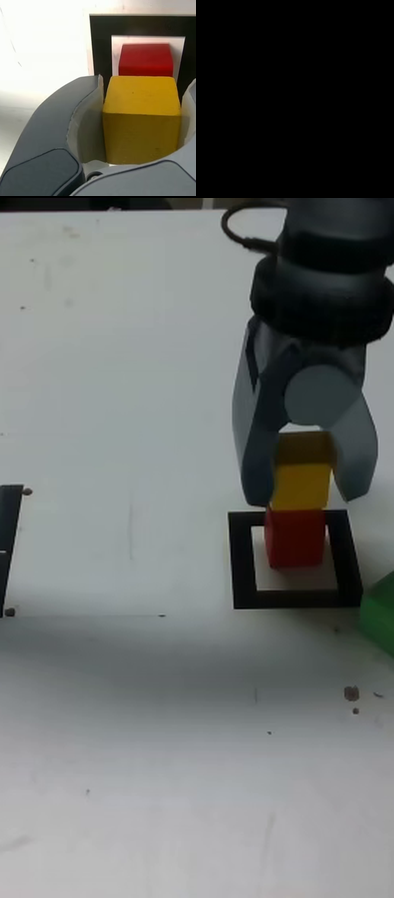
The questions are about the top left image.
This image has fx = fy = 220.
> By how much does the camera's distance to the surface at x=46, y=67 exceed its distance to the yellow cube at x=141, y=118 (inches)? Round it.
5
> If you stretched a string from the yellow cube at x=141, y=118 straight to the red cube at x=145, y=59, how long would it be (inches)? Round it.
3
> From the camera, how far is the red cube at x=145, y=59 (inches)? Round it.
7
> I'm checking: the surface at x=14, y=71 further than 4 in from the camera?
Yes.
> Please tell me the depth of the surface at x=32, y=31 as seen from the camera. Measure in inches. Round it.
8
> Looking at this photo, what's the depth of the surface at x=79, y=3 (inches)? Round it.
7
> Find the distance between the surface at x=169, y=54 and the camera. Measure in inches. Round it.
7
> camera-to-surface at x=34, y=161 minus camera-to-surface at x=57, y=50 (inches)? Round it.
-5
